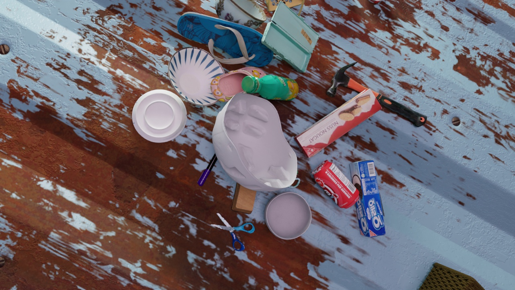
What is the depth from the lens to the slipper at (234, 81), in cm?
105.9
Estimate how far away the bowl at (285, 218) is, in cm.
106.6
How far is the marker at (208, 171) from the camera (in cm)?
107.6
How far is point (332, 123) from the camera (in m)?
1.092
